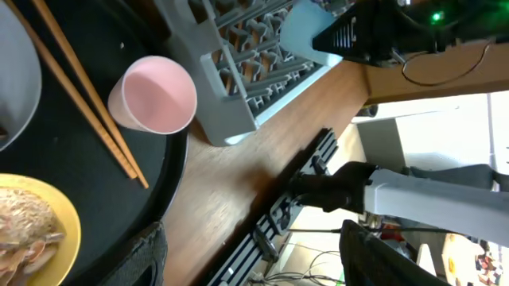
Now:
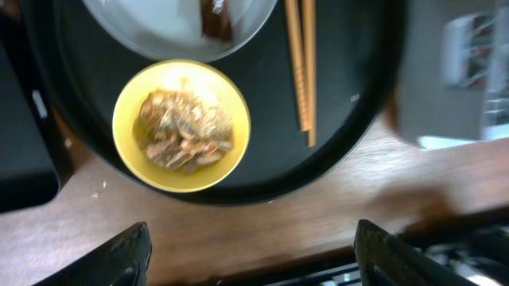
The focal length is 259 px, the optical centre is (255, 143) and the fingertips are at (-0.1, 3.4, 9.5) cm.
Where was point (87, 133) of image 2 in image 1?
out of view
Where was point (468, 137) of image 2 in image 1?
[251, 130]
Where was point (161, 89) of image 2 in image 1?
out of view
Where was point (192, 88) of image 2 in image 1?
out of view
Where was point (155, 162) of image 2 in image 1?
out of view
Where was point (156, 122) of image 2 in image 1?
out of view
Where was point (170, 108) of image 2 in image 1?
out of view
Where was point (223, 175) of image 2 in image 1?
[66, 269]
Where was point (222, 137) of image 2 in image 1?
[47, 229]
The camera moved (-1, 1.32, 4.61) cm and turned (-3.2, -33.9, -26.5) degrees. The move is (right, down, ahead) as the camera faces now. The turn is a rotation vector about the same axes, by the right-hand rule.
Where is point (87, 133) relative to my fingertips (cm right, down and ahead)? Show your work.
Same point in image 1: out of view, so can't triangulate
Estimated depth ≈ 25.6 cm
Right of the camera = (x − centre x) × depth ÷ focal length = (87 − 255) × 25.6 ÷ 259 = -16.6 cm
Down from the camera = (y − centre y) × depth ÷ focal length = (133 − 143) × 25.6 ÷ 259 = -1.0 cm
Offset = (right, down, depth) − fingertips = (-16.6, -1.0, 25.6) − (-0.1, 3.4, 9.5) = (-16.5, -4.4, 16.1) cm
Between the fingers? no
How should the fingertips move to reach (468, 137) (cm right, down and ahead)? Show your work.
Same point in image 1: (251, 130)
Lens distortion: small, but there's too little parallax to triangulate reliably
Estimated depth ≈ 23.7 cm
Right of the camera ≈ 19.8 cm
Down from the camera ≈ -0.6 cm
Offset = (right, down, depth) − fingertips = (19.8, -0.6, 23.7) − (-0.1, 3.4, 9.5) = (19.9, -4.0, 14.2) cm
Between the fingers? no
